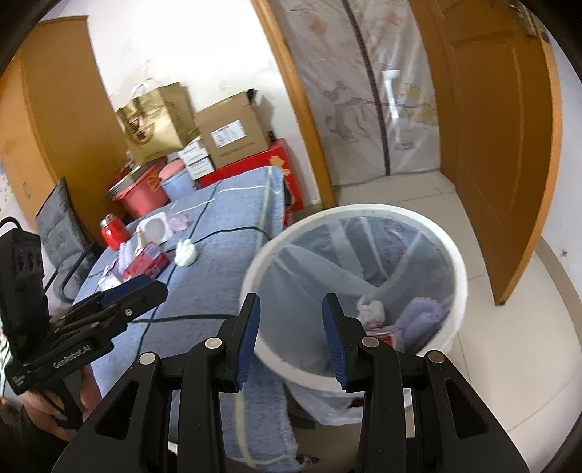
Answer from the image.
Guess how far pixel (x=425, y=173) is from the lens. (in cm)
124.3 cm
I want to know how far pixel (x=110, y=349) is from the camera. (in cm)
9.2 cm
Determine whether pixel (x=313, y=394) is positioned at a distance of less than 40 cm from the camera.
yes
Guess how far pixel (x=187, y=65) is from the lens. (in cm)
72.0 cm
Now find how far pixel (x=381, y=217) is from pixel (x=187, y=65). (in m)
1.100 m
